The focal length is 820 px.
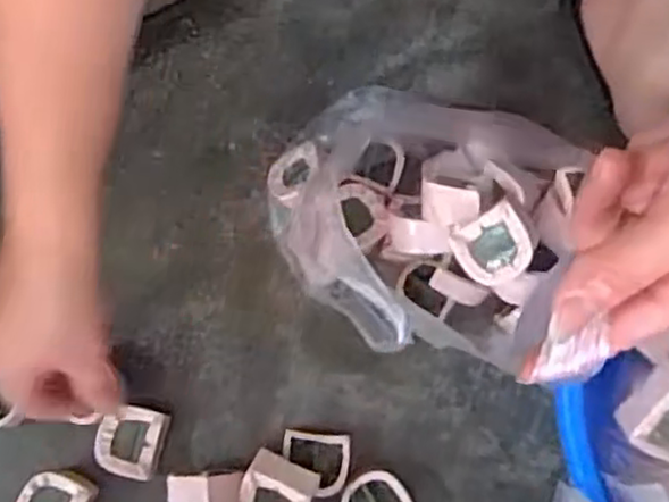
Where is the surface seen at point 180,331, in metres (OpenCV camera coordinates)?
(-0.115, 0.060, 0.611)

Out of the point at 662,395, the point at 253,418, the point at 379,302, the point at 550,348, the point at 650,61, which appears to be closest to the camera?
the point at 550,348

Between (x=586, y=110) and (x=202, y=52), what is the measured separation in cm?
30.0

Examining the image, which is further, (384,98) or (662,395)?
(384,98)

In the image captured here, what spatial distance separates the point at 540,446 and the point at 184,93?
1.235 ft

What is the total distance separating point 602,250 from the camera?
0.289 meters

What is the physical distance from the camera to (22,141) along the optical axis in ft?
1.193

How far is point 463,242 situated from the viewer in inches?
20.00

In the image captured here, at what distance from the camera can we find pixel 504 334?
597 millimetres

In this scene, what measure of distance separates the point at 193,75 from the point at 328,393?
0.268m

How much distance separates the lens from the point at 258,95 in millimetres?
640

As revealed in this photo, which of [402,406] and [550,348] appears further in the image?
[402,406]

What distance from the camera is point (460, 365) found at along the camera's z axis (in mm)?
607

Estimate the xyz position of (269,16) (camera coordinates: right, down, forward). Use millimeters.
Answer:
(-52, -189, 653)

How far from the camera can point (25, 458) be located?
1.951 feet

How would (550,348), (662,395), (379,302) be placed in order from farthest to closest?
(379,302) > (662,395) > (550,348)

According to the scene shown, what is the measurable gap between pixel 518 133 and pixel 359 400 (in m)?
0.222

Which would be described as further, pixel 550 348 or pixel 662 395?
pixel 662 395

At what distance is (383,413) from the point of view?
0.602m

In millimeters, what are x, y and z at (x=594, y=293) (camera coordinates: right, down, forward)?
(92, 15, 294)

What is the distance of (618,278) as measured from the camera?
291 millimetres

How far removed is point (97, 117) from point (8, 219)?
0.071m

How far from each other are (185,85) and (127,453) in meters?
0.282
